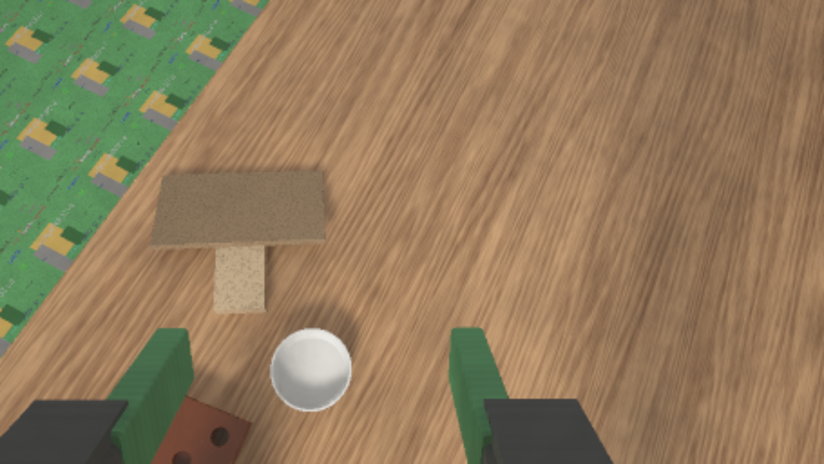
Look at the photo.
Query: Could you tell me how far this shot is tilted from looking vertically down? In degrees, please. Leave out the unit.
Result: 22
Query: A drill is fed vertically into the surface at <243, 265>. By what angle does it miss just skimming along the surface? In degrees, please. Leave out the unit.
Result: 90
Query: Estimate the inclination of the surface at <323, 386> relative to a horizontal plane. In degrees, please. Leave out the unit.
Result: 0
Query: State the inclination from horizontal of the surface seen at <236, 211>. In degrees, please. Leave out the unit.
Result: 15
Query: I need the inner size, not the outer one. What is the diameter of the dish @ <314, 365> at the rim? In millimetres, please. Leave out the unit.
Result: 60
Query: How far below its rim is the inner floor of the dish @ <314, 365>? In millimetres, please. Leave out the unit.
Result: 16
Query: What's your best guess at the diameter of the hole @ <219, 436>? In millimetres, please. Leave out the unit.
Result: 14
